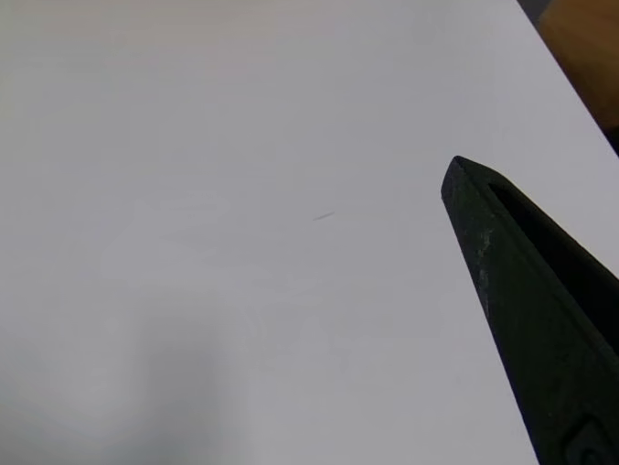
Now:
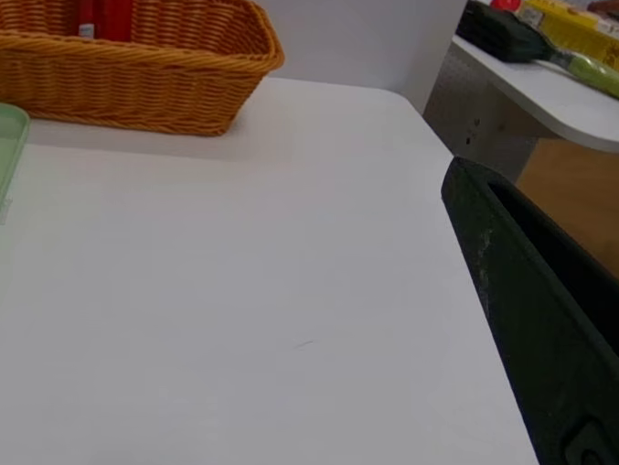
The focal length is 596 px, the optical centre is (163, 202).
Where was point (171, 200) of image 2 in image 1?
[175, 42]
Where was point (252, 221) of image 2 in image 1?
[269, 67]
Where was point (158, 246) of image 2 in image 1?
[160, 100]
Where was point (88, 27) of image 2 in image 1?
out of view
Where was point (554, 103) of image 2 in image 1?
out of view
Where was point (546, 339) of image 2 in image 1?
on the gripper
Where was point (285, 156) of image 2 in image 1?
out of view
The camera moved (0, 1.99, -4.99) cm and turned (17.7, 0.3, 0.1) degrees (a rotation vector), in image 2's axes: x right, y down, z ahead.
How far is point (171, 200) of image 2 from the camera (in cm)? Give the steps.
Same point in image 1: (175, 42)
Lens distortion: small
Corrected for the turn = (175, 42) rotated by (-17.7, -0.3, -0.1) degrees = (171, 230)
Disparity in y = 230 - 200 = 30 px
Pixels from centre = 230 - 202 = 28 px
Depth = (focal length * move down - pixels from centre * move ahead) / disparity = (596 * 1.99 - 28 * (-4.99)) / 30 = (1186.04 - (-139.72)) / 30 = 1325.76 / 30 = 44.2 cm
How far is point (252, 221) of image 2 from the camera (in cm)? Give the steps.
Same point in image 1: (269, 67)
Lens distortion: small
Corrected for the turn = (269, 67) rotated by (-17.7, -0.3, -0.1) degrees = (263, 253)
Disparity in y = 253 - 221 = 32 px
Pixels from centre = 253 - 202 = 51 px
Depth = (focal length * move down - pixels from centre * move ahead) / disparity = (596 * 1.99 - 51 * (-4.99)) / 32 = (1186.04 - (-254.49)) / 32 = 1440.53 / 32 = 45.0 cm
